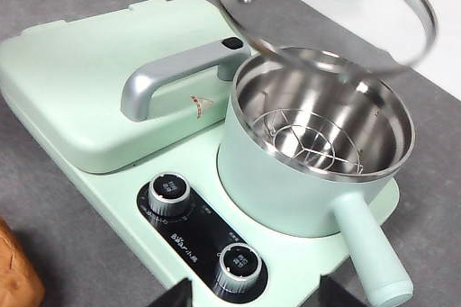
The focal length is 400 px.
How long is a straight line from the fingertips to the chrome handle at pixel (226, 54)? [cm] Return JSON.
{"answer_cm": 29.3}
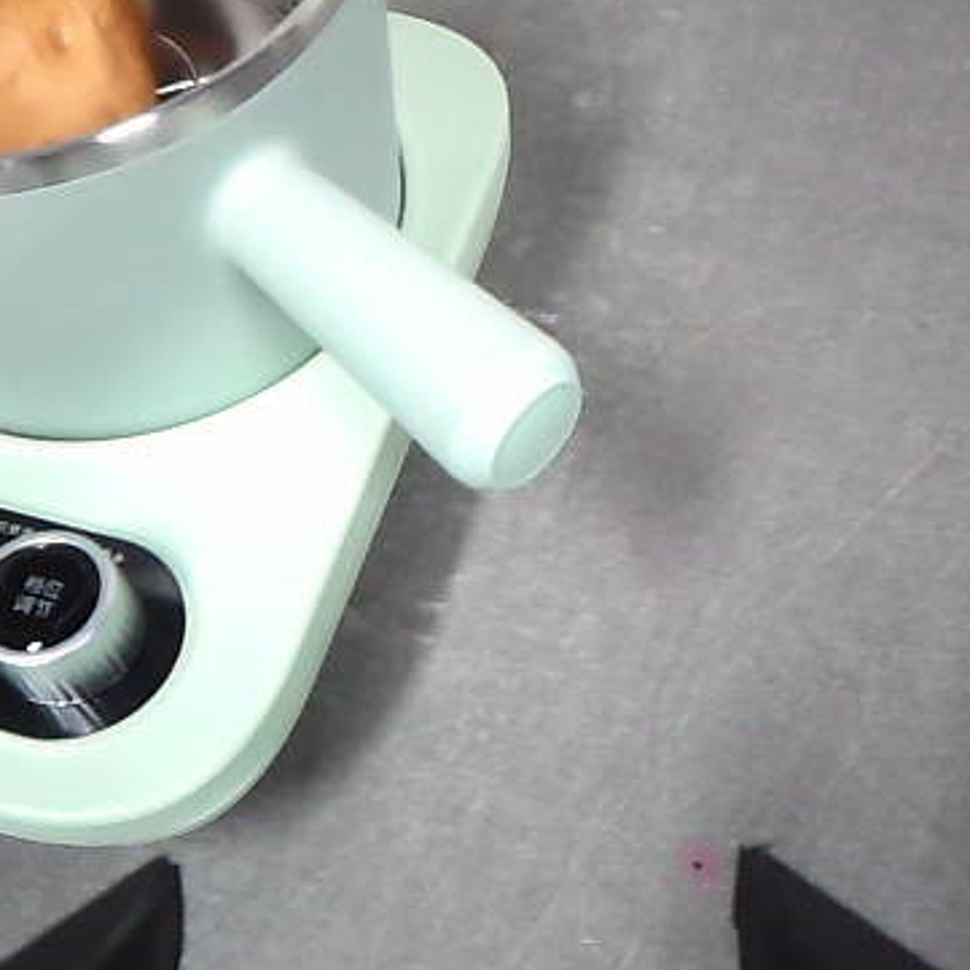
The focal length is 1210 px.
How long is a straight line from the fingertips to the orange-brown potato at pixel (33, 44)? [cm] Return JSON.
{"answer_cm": 22.3}
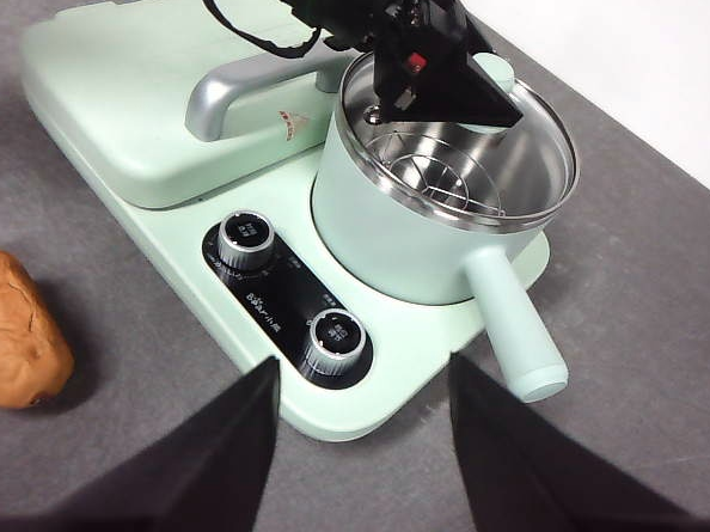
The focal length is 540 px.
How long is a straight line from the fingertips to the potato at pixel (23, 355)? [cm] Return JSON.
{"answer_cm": 24.4}
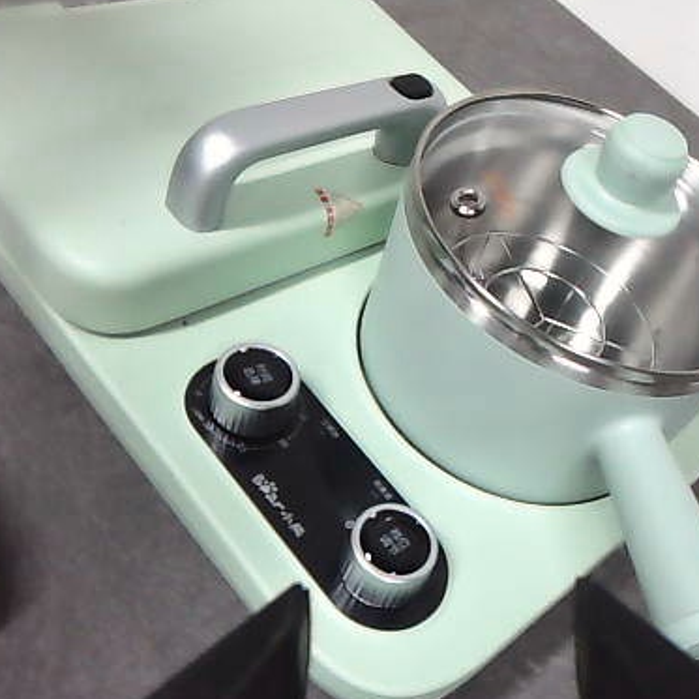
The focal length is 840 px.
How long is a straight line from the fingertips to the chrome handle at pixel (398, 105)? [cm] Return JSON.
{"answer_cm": 29.5}
